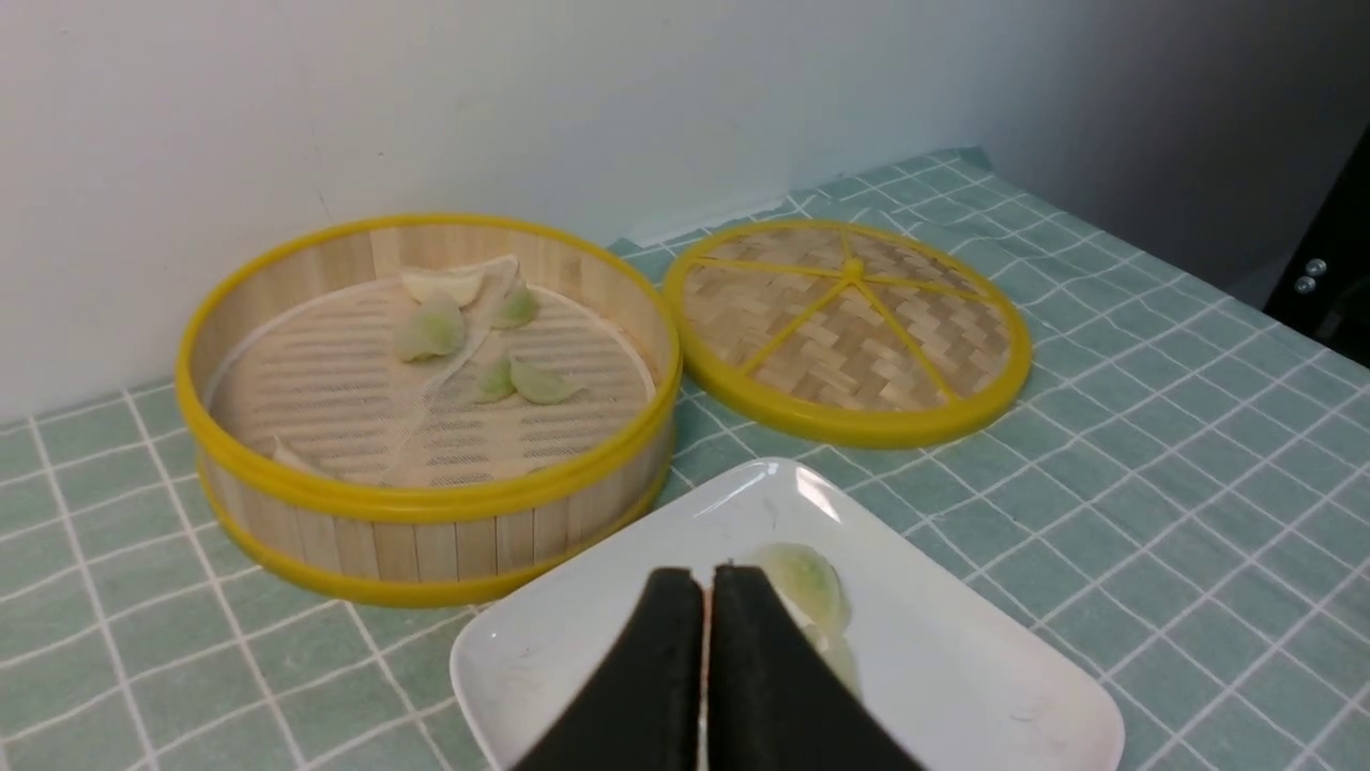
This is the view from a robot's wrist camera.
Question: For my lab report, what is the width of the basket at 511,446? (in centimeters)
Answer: 23.5 cm

